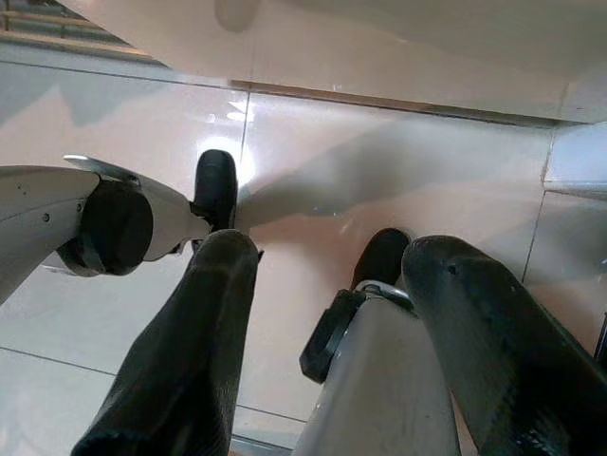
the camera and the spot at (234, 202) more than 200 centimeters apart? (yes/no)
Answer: No.
